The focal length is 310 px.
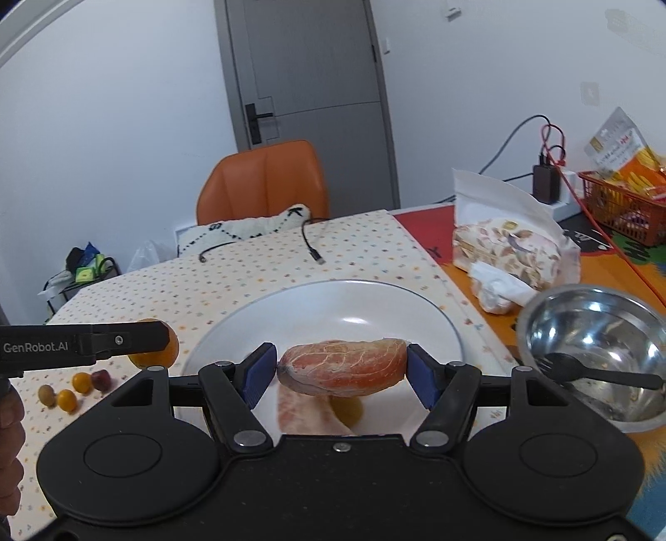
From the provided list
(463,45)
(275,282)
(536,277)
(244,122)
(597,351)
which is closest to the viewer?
(597,351)

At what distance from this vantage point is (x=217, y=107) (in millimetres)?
1434

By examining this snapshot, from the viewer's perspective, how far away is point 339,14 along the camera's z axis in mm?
1311

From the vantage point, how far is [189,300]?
39.5 cm

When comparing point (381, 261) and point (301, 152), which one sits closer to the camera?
point (381, 261)

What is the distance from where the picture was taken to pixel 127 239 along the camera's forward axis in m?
1.603

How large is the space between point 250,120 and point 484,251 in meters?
1.582

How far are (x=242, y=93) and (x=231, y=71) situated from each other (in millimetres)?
155

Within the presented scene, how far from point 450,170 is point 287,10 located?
129.1 cm

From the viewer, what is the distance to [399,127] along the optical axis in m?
1.548

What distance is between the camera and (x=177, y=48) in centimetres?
120.9

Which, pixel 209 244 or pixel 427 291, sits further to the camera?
pixel 209 244

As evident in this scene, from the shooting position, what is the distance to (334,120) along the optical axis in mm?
1592

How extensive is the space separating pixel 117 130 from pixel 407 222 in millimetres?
1804

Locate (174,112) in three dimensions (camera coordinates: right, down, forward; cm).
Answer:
(-94.1, -90.9, 138.1)

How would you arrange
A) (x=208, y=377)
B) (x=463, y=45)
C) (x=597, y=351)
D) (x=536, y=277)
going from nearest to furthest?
(x=208, y=377)
(x=597, y=351)
(x=536, y=277)
(x=463, y=45)

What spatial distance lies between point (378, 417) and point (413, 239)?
1.022ft

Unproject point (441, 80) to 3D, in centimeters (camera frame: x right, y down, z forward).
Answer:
(38.8, -76.2, 100.8)

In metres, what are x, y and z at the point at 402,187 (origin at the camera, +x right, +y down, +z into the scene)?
(0.351, -0.511, 1.762)

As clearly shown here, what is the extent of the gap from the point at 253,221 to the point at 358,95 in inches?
44.12

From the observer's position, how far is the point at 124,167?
143.0cm

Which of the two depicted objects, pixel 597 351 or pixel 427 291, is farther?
pixel 427 291

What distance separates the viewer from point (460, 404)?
0.228 ft
